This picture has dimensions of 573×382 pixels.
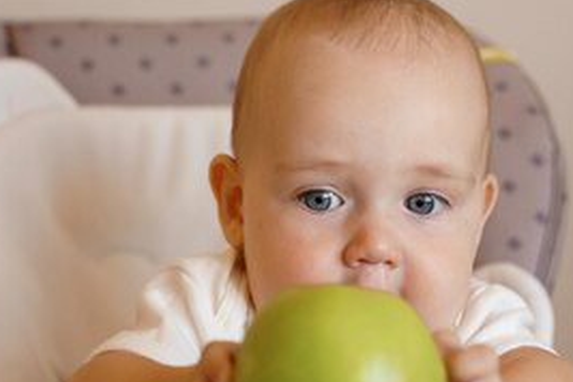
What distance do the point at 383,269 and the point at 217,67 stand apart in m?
0.47

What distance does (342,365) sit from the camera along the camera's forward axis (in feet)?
1.85

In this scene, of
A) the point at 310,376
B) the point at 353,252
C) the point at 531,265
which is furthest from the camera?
the point at 531,265

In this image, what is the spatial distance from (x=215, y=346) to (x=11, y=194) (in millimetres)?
552

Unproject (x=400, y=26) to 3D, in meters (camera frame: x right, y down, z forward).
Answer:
(0.08, -0.11, 0.91)

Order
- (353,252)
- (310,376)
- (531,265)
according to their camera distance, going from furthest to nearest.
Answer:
(531,265), (353,252), (310,376)

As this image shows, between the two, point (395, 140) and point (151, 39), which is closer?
point (395, 140)

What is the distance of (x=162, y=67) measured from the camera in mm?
1276

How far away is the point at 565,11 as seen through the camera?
1653 mm

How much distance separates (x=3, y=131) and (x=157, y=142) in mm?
133

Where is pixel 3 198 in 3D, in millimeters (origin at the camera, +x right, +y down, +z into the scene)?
(-240, 7, 1171)

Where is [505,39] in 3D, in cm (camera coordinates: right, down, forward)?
(27, -18, 166)

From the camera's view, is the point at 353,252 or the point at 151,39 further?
the point at 151,39

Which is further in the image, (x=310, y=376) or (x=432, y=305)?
(x=432, y=305)

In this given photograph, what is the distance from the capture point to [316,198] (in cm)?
87

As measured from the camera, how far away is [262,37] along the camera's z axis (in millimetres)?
954

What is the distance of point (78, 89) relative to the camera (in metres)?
1.26

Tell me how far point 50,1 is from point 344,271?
0.93 meters

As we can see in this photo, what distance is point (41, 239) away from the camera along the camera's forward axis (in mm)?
1173

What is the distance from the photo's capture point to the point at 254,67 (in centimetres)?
95

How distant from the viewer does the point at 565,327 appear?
1686mm

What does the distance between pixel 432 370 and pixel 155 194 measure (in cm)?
63

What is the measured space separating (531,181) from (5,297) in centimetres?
45
